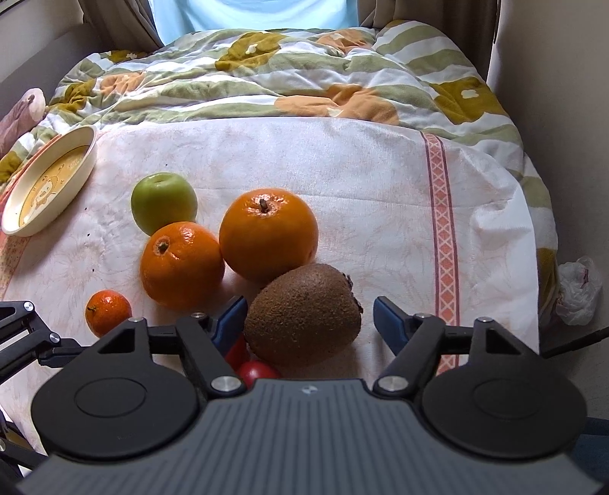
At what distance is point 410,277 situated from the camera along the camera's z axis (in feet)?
0.586

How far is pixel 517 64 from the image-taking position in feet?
2.218

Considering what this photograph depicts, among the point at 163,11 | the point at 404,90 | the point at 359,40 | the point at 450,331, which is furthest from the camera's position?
the point at 163,11

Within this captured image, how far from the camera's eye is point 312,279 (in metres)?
0.140

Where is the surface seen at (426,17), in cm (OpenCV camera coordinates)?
(45.9, -84.0, 78.6)

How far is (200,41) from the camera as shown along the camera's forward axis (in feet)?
3.096

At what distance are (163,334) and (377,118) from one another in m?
0.580

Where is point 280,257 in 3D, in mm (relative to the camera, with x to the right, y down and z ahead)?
(-15, 13, 156)

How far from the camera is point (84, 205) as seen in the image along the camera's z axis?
0.248 m

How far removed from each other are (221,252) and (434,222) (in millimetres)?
153

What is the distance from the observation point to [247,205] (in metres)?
0.162

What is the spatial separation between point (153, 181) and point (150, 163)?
110 mm

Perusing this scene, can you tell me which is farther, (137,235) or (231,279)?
(137,235)

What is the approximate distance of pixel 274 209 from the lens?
0.516ft

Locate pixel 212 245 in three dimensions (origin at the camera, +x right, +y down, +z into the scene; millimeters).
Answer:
(-58, 6, 166)

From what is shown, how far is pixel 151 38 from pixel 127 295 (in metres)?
1.655

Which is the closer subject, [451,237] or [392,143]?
[451,237]

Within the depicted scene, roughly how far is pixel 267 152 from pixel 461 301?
0.210 m

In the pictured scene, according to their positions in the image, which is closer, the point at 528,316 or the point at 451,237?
the point at 528,316

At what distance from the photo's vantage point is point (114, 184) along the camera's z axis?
0.260m

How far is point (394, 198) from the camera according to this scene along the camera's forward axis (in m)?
0.217

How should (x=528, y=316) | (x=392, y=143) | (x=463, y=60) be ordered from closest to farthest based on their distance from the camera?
(x=528, y=316) < (x=392, y=143) < (x=463, y=60)

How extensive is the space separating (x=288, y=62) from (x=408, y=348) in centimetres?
79.8
